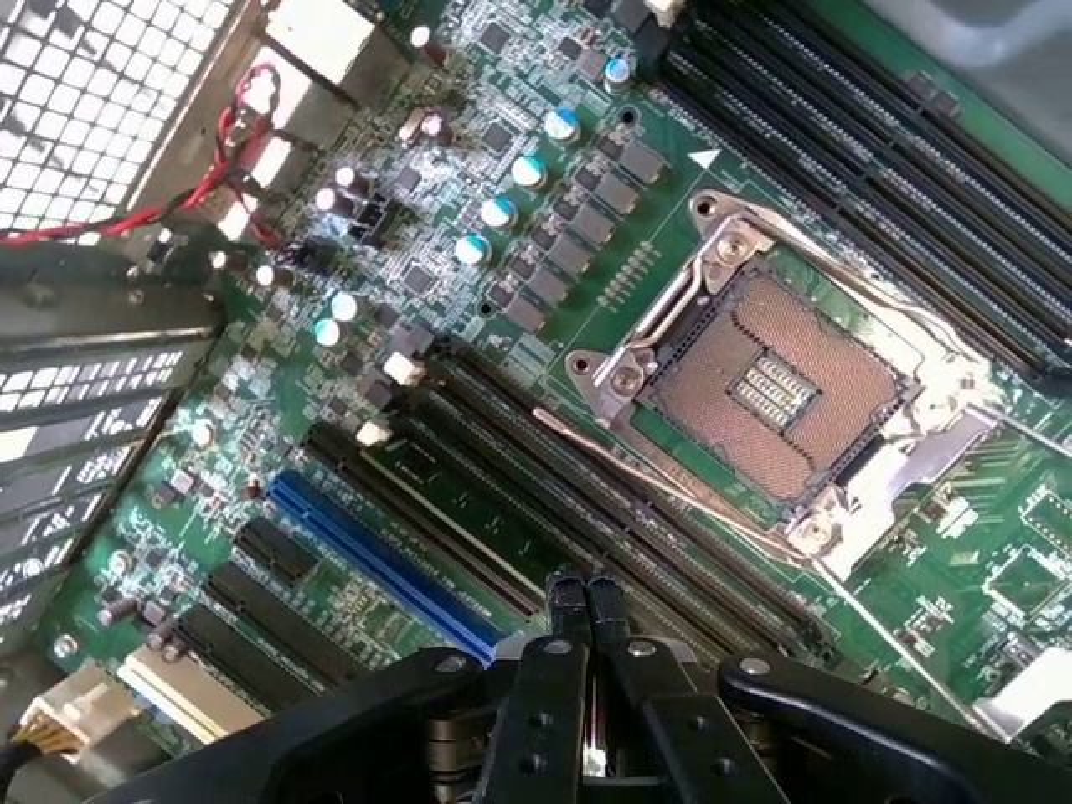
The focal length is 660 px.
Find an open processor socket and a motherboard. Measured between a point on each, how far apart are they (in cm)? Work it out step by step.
Open processor socket: pixel (774, 389), depth ≈ 18.7 cm
Motherboard: pixel (501, 319), depth ≈ 19.5 cm
Offset across the image ≈ 8.1 cm
Depth offset = 19.5 − 18.7 = 0.8 cm
Distance = √(offset across the image² + depth offset²) = √(8.1² + 0.8²) = 8.1 cm
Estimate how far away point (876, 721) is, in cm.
8.5
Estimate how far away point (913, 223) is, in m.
0.171
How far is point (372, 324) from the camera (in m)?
0.200
